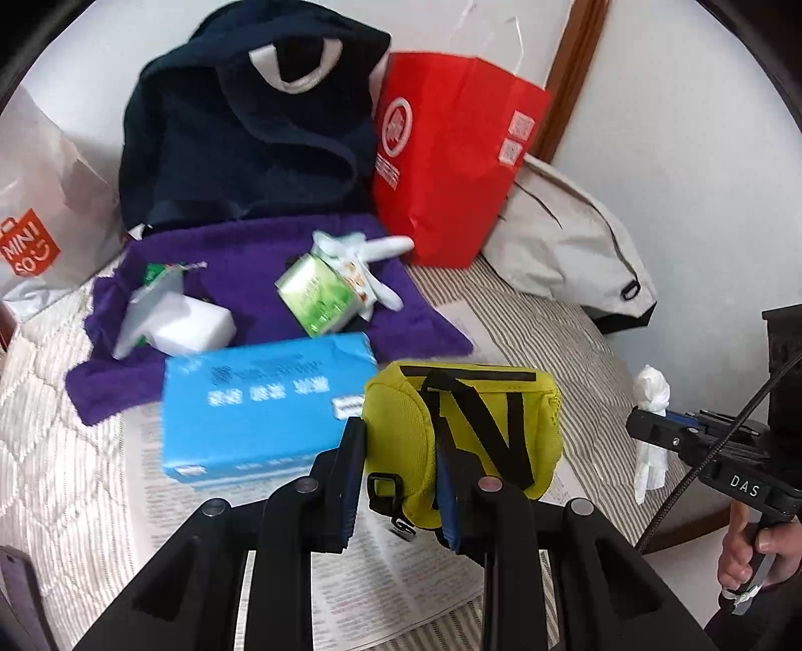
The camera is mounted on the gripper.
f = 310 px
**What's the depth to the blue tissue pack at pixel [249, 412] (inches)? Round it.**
7 in

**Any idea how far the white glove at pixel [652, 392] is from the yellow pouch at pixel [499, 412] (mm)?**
112 mm

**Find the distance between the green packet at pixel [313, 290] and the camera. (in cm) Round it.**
27 cm

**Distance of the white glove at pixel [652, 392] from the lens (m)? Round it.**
0.14 m

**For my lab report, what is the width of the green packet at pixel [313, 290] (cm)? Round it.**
6 cm

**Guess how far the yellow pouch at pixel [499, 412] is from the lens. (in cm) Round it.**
13 cm

